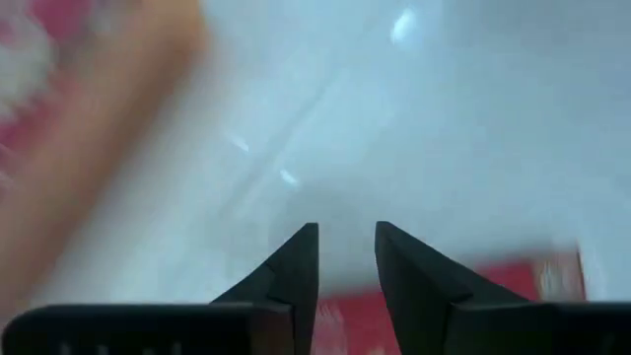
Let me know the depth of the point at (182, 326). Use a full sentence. The range from the camera to the point at (182, 326) is 3.5 cm.
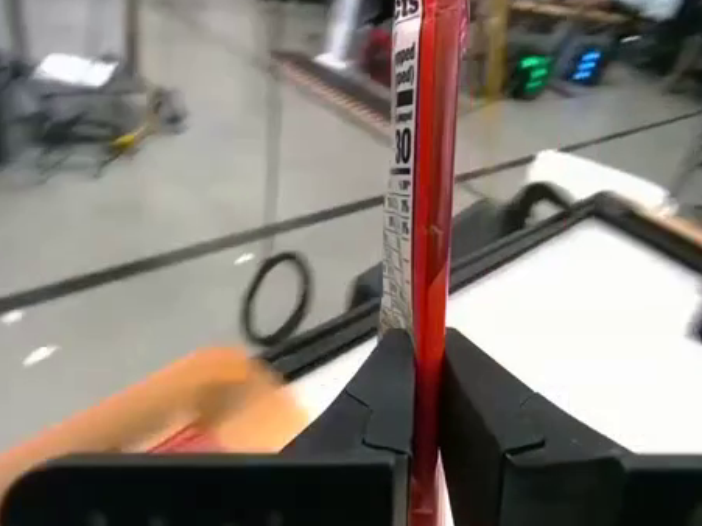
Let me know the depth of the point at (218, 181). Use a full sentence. The range from the camera to the point at (218, 181) is 242.3 cm.
